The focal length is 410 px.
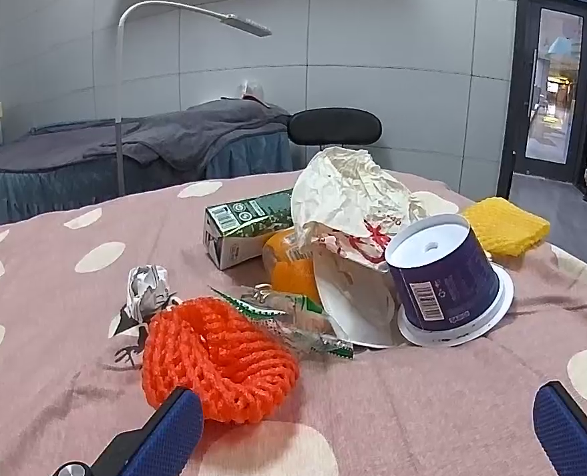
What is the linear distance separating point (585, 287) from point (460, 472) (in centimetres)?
21.9

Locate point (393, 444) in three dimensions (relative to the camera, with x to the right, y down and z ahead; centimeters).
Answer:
(4.4, 9.7, 17.1)

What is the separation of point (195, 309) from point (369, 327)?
0.13 m

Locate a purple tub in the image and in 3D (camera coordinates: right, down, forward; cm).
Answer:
(441, 285), at (9.3, 3.0, 24.5)

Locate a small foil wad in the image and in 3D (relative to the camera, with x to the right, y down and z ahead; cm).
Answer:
(146, 287), at (-10.7, 3.4, 28.3)

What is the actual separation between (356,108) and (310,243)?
1.25 m

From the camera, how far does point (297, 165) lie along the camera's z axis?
4.770 ft

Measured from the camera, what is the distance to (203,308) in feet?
0.73

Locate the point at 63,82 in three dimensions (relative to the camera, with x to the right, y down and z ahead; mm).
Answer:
(-1319, -874, 1920)

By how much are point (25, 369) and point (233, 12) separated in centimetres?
154.3

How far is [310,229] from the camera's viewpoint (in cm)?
27.8

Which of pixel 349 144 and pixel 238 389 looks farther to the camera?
pixel 349 144

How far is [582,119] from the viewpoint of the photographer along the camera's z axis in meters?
3.44

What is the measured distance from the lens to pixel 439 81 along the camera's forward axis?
4.159 ft

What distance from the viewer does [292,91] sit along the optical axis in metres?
1.49

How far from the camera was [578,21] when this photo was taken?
307.3 centimetres

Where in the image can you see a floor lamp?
(121, 91)

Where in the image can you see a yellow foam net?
(505, 225)

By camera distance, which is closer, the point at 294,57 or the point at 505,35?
the point at 505,35

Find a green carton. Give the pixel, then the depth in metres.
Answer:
[244, 225], 0.371 metres

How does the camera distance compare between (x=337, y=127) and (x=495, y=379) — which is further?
(x=337, y=127)

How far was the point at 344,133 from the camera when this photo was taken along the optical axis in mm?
1357

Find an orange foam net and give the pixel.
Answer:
(218, 361)
